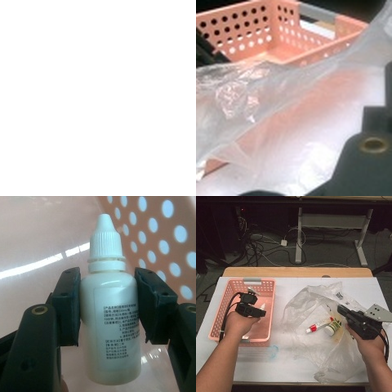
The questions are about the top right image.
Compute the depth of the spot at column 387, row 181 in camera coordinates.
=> 62 mm from the camera.
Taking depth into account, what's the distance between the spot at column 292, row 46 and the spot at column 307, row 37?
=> 42 mm
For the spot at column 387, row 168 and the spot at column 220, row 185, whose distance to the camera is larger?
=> The spot at column 220, row 185, it's more distant.
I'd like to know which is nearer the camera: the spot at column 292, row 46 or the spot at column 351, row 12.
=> Closer: the spot at column 292, row 46
